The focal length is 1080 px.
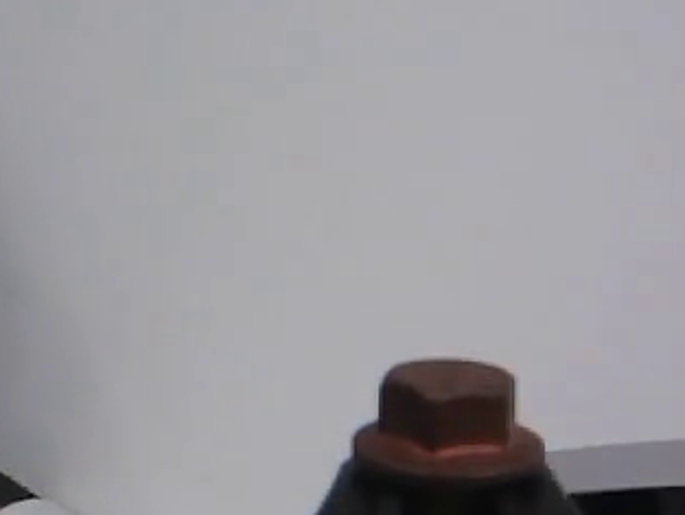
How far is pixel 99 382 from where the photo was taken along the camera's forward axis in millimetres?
838

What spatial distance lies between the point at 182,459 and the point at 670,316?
37.6cm

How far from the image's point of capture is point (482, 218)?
709mm

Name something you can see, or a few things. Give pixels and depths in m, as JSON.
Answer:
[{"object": "held bolt", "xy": [449, 415], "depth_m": 0.107}]

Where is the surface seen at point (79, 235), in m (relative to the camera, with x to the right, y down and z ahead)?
(-0.194, -0.017, 0.825)

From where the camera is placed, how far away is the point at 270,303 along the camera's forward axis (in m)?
0.776

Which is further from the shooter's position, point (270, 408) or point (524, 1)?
point (270, 408)

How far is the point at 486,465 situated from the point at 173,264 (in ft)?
2.321

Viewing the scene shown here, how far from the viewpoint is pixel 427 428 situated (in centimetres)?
10.8

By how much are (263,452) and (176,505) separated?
8.8cm

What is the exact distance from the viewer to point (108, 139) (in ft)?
2.650

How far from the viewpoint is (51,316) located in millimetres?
845

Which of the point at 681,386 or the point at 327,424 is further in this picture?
the point at 327,424

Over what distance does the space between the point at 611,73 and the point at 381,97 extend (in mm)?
155

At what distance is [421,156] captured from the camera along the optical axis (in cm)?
72.1

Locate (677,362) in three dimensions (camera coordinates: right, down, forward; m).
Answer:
(0.211, 0.067, 0.671)

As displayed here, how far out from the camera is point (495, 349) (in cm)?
71.6

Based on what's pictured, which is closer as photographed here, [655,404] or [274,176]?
[655,404]
